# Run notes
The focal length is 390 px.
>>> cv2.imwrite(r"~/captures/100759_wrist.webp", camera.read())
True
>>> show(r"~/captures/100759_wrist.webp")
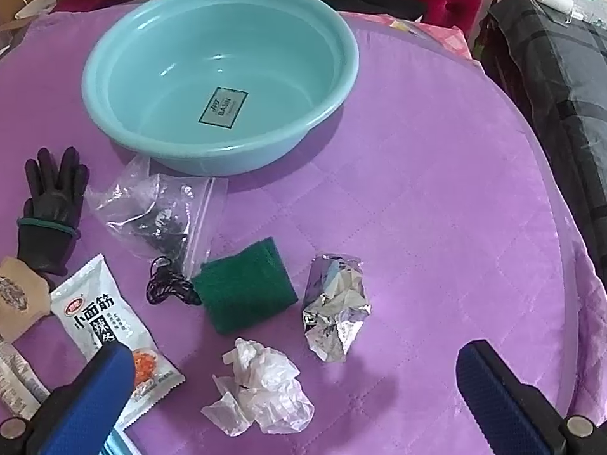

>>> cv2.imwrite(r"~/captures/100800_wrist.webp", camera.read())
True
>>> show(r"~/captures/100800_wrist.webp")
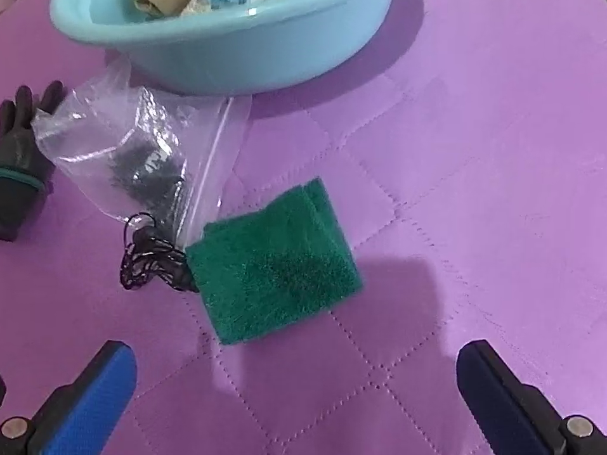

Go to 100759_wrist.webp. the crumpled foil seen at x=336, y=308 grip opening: 5.0 centimetres
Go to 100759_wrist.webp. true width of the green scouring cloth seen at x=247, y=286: 7.5 centimetres
